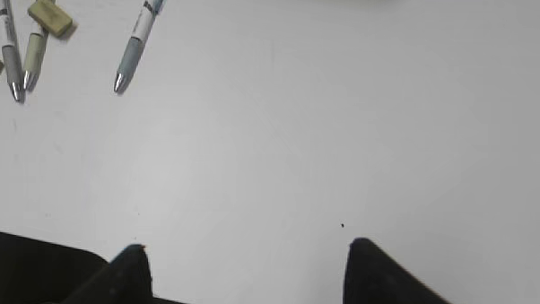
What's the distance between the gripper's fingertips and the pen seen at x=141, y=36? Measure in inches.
13.5in, roughly.

